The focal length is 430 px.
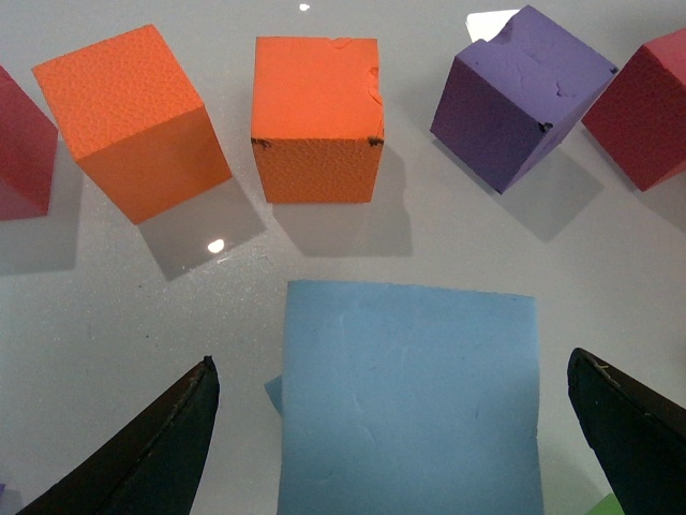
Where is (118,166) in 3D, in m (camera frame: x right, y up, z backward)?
(-0.100, 0.043, -0.190)

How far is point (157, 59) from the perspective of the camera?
7.70 inches

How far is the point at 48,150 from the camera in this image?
0.24 meters

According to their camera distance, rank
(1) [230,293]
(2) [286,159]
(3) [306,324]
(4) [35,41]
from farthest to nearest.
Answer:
(4) [35,41], (1) [230,293], (2) [286,159], (3) [306,324]

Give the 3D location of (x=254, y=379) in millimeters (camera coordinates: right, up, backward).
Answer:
(-43, -57, -210)

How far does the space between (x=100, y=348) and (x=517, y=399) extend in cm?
20.0

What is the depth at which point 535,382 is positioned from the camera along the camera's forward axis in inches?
3.65

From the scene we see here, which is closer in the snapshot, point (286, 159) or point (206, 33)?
point (286, 159)

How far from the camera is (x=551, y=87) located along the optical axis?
0.20 m

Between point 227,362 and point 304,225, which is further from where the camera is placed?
point 304,225

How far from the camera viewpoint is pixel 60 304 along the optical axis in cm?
21.9

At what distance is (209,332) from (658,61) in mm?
266

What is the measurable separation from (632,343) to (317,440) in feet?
0.69

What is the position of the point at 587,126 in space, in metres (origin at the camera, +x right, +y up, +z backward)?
(0.155, 0.087, -0.269)

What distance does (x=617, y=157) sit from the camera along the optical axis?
0.26 m

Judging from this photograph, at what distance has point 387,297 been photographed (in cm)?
9.8

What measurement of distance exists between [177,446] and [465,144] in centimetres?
21.9

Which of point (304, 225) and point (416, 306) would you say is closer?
point (416, 306)

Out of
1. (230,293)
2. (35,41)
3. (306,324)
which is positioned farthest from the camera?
(35,41)

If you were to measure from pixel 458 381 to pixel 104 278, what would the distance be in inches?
7.96

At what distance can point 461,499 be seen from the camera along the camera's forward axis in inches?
3.32

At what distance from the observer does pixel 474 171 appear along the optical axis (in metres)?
0.25

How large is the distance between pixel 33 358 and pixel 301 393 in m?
0.19
